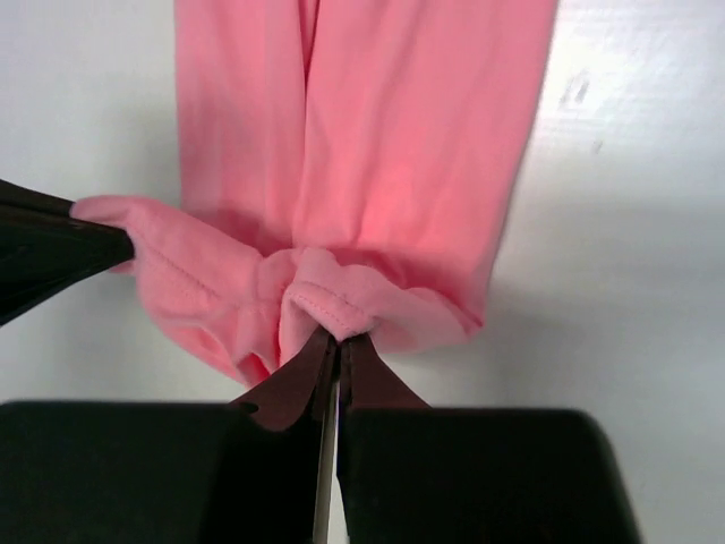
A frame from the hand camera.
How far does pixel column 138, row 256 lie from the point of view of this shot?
19.3 cm from the camera.

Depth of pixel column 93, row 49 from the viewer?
Approximately 28.5 cm.

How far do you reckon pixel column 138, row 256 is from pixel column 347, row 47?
13.6 cm or so.

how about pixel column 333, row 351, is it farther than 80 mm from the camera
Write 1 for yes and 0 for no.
1

